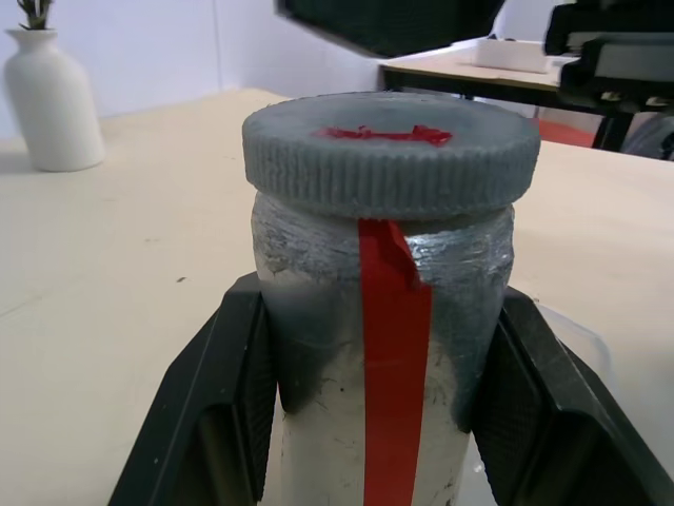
I'd like the distance from the camera to the jar at <378, 307>. Answer in a sentence.

The jar at <378, 307> appears at a camera distance of 0.060m.

I'd like the distance from the camera to the point at <249, 83>. Answer in a sentence.

The point at <249, 83> appears at a camera distance of 0.823m.

I'd like the distance from the camera to the point at <377, 209>. Answer in a sentence.

The point at <377, 209> appears at a camera distance of 0.056m.

